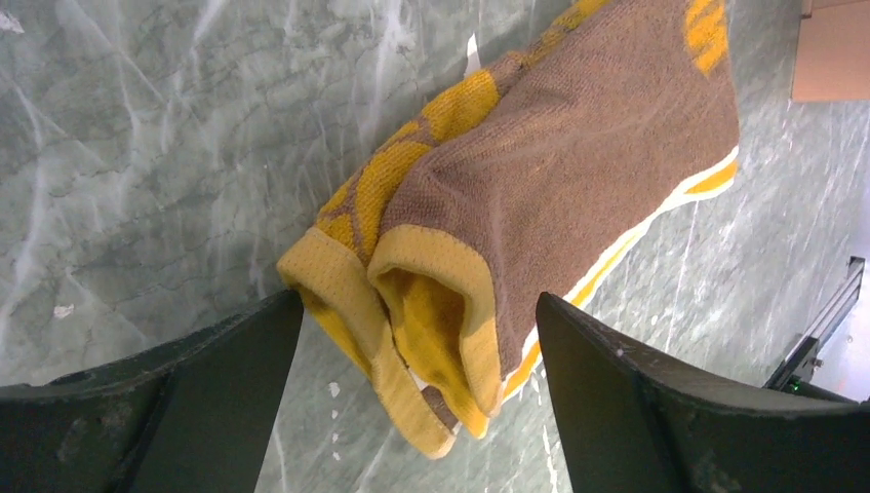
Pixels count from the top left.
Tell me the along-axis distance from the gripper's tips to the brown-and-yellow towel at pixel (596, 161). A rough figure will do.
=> Approx. 3 in.
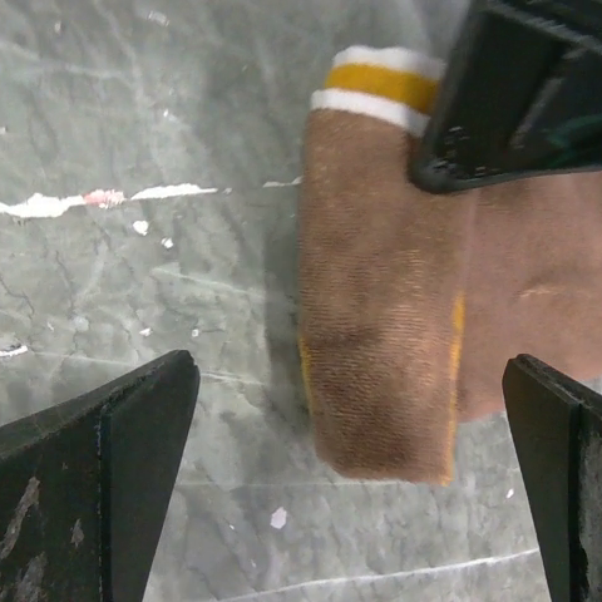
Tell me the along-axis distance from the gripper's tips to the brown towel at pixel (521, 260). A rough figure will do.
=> Approx. 3 in.
